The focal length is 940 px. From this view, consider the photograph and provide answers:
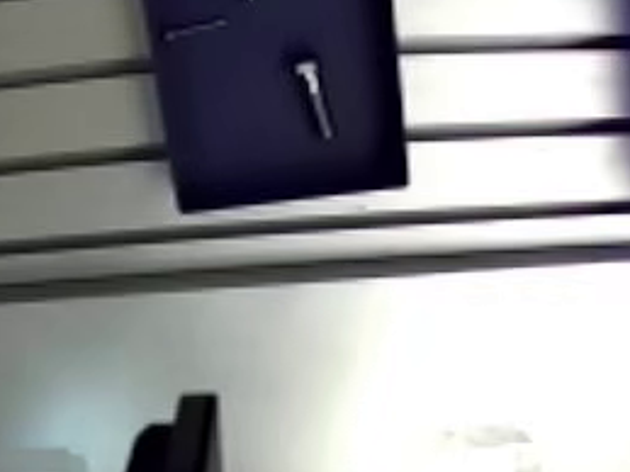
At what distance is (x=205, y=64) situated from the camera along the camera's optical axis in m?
0.494

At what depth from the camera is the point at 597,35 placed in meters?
0.511

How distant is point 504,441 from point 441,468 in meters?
0.045

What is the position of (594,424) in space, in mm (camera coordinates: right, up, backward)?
(183, -121, -581)

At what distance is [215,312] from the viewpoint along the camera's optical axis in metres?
0.543

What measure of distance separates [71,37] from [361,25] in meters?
0.156

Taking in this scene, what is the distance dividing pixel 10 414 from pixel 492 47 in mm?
367

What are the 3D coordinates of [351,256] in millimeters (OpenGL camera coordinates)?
(21, -12, -548)

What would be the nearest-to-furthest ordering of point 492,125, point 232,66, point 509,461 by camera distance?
1. point 232,66
2. point 492,125
3. point 509,461

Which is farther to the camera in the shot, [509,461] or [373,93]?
[509,461]

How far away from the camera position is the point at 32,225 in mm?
529

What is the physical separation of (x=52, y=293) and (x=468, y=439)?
0.274m

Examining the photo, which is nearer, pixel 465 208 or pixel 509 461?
pixel 465 208

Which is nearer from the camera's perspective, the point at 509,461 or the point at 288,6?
the point at 288,6

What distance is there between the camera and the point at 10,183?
0.519 metres

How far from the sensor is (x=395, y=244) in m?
0.545

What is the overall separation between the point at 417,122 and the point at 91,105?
0.594ft

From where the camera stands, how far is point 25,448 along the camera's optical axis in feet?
1.868

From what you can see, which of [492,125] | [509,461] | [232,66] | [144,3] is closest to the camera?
[144,3]

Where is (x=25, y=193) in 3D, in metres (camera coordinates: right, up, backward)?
(-0.167, 0.026, -0.522)

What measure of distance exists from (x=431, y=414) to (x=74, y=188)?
0.258m

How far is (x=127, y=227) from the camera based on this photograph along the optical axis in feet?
1.745

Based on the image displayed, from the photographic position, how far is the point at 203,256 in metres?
0.543
